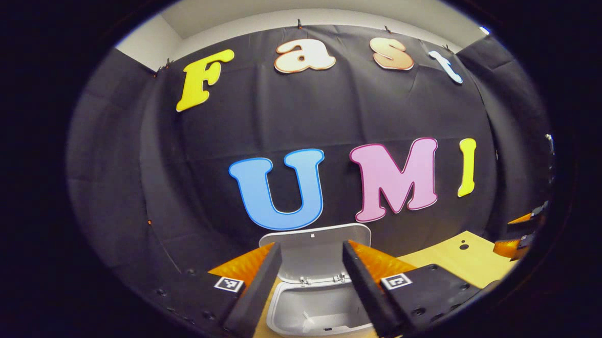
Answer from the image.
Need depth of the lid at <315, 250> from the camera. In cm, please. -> ~26.6 centimetres
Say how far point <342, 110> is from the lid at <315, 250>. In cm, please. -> ~47.4 centimetres
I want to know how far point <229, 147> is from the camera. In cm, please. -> ~54.3 centimetres
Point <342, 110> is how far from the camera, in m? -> ~0.507 metres
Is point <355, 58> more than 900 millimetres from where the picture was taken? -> Nope
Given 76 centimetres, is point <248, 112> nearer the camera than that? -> Yep
